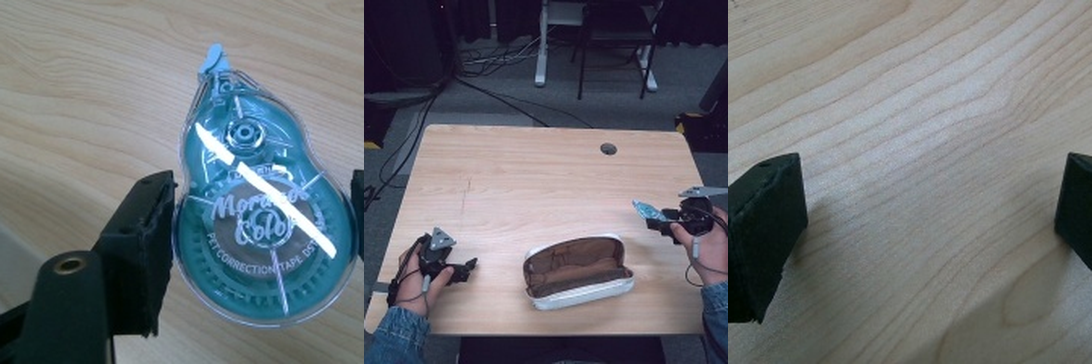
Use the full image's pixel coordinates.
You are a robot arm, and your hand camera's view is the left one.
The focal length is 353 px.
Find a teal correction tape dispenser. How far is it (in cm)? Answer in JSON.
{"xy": [261, 219], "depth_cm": 7.8}
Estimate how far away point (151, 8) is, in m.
0.289
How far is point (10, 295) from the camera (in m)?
0.188
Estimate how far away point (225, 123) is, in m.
0.090
